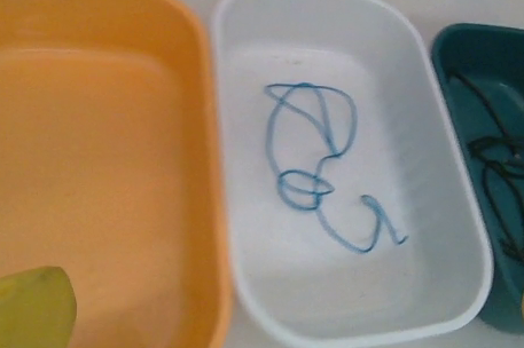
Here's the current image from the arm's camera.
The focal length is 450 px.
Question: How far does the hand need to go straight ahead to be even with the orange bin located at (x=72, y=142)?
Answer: 187 mm

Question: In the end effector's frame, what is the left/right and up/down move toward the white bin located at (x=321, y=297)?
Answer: 18 mm right and 160 mm down

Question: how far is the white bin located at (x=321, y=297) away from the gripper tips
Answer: 218 mm

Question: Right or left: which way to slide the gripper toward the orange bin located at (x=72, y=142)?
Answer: Left

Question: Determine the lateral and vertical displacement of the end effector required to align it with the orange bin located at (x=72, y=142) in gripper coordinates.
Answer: 145 mm left and 67 mm down

